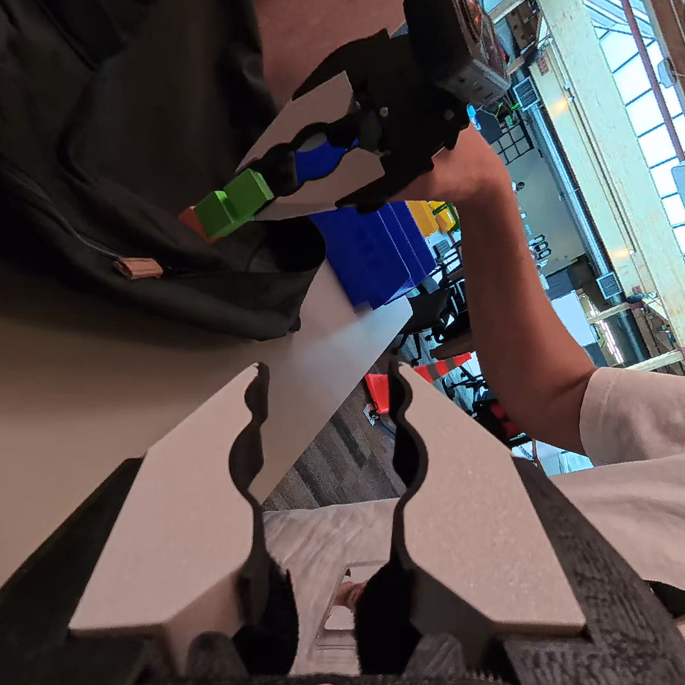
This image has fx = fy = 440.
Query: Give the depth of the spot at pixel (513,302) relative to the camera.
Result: About 17.6 inches.
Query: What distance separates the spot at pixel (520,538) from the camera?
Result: Depth: 2.8 inches.
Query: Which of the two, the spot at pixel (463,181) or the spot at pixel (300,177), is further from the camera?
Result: I think the spot at pixel (300,177).
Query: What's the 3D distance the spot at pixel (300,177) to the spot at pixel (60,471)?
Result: Straight line: 20.8 inches.
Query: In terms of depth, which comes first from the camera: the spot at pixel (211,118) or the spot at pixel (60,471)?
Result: The spot at pixel (60,471), by the look of it.
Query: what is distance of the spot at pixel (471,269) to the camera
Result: The depth is 17.5 inches.
